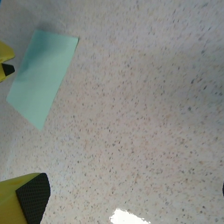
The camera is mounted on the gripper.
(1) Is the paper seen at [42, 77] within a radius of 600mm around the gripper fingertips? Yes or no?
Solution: Yes.
